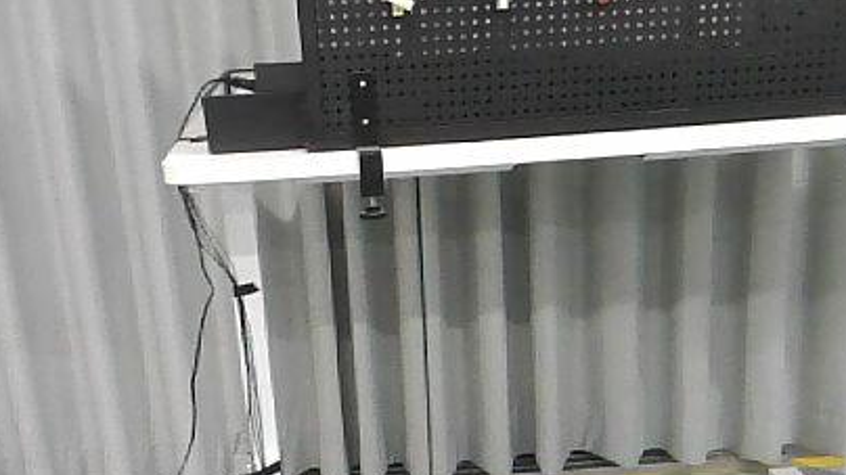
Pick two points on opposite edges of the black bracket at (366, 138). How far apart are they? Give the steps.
Physical size ≈ 17.9 cm
Opposite edges: (362, 73), (373, 219)
Apparent size = √((373 − 362)² + (219 − 73)²) = 146 px
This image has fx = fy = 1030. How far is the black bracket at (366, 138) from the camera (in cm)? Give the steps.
Depth = focal length × physical size / apparent size = 1030 × 17.9 / 146 = 126.3 cm
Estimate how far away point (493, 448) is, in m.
2.219
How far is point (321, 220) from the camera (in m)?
2.030
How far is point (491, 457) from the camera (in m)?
2.228
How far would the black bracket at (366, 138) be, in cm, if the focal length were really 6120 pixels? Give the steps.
Depth = focal length × physical size / apparent size = 6120 × 17.9 / 146 = 750.3 cm
